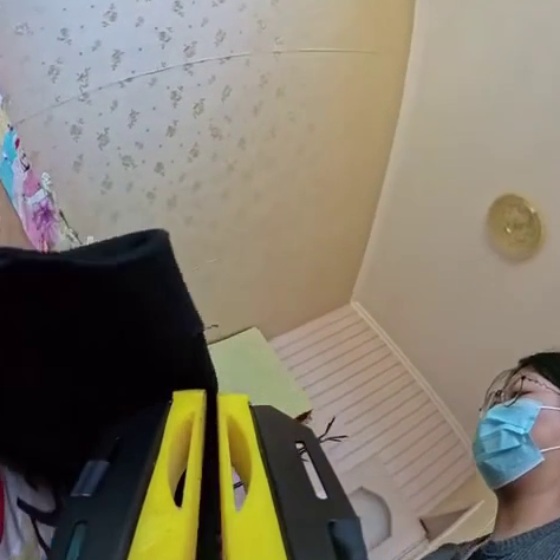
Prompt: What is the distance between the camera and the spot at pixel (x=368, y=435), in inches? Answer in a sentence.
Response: The camera sees the spot at pixel (x=368, y=435) at a depth of 112.1 in.

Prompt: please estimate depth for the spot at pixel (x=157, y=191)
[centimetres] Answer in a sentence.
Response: From the lens, the spot at pixel (x=157, y=191) is about 202.3 cm away.

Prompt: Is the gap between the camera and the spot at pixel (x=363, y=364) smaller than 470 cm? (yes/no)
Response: yes

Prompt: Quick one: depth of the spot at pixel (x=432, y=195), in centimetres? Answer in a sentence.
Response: Along the camera's viewing axis, the spot at pixel (x=432, y=195) is 261.7 cm out.

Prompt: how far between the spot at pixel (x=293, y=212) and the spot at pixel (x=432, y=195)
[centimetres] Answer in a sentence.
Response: From the spot at pixel (x=293, y=212) to the spot at pixel (x=432, y=195) it is 111.4 cm.

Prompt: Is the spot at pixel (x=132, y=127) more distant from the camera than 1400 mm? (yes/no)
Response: yes

